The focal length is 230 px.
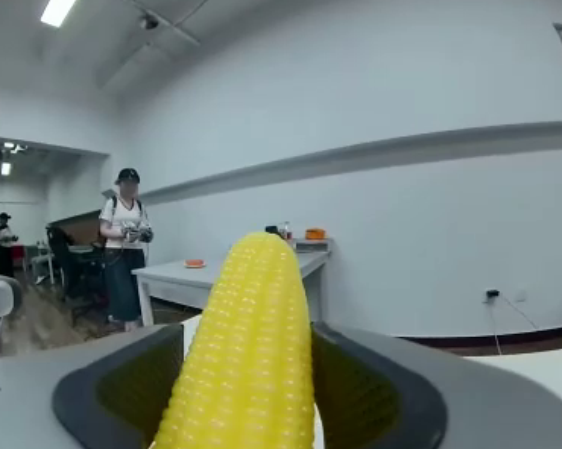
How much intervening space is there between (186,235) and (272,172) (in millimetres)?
1228

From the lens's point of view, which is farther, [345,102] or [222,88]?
[222,88]

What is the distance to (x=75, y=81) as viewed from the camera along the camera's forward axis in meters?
1.976

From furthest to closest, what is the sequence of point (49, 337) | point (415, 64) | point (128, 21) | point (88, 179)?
1. point (88, 179)
2. point (128, 21)
3. point (49, 337)
4. point (415, 64)

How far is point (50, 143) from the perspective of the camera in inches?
72.32

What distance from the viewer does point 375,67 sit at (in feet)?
4.448

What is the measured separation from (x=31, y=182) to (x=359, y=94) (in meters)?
7.118

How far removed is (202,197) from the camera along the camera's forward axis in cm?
222.7

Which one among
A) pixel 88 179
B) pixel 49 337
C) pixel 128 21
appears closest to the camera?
pixel 49 337

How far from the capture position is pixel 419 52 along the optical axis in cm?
121.8

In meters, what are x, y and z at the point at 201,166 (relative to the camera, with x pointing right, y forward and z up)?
(-0.758, 2.066, 0.563)

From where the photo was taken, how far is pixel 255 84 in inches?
68.94

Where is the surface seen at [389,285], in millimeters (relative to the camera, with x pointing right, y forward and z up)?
(768, 1562, -433)

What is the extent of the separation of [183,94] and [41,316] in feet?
10.264

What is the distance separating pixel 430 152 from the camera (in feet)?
4.539

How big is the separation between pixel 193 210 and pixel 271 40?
180.8cm

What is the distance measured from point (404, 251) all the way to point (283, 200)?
0.971m

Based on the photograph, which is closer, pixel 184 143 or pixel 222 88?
pixel 222 88

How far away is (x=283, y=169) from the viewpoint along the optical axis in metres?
1.842

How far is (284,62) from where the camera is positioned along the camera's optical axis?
162.4 centimetres

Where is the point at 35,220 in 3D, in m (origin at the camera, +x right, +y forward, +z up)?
(-6.150, 3.878, -0.003)

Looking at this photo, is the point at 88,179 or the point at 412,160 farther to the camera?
the point at 88,179

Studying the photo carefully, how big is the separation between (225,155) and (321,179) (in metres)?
0.865
